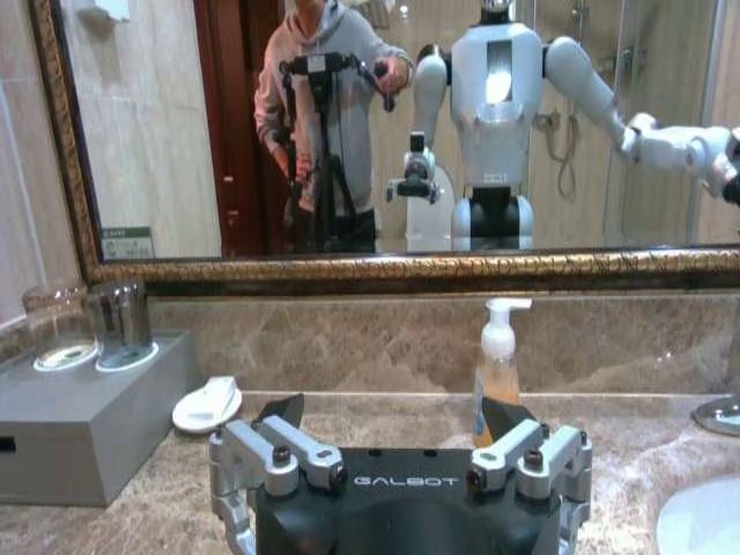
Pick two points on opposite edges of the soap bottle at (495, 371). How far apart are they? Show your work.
True size ≈ 4.4 cm
Endpoints: (476, 369), (517, 374)
Size in the image = √((517 − 476)² + (374 − 369)²) = 41 px
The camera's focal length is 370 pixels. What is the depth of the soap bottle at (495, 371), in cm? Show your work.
Depth = focal length × true size / size in the image = 370 × 4.4 / 41 = 39.7 cm
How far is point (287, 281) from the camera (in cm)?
51.6
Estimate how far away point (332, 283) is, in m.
0.511
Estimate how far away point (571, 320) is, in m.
0.486
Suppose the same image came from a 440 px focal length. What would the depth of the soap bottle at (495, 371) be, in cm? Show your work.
Depth = focal length × true size / size in the image = 440 × 4.4 / 41 = 47.2 cm
